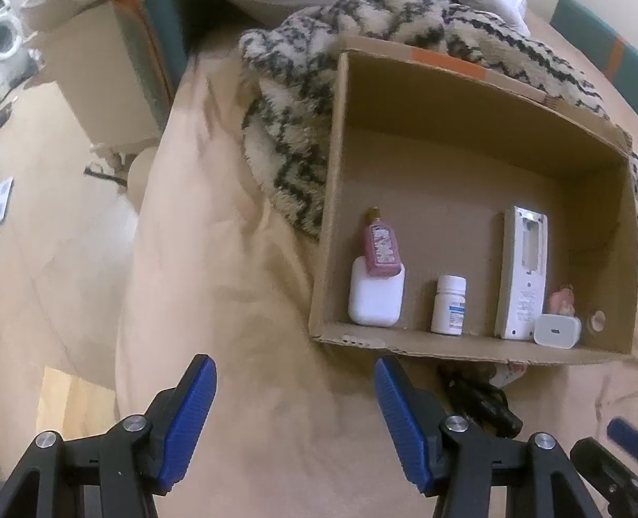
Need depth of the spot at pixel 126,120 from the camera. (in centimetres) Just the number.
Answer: 66.9
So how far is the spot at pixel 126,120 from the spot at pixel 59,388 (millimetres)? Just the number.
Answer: 669
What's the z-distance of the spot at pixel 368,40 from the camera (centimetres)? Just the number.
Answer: 31.8
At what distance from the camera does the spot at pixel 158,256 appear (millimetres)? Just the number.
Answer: 278
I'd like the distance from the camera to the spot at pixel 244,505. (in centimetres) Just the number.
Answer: 18.2
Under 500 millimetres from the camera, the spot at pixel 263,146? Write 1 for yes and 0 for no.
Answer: 1
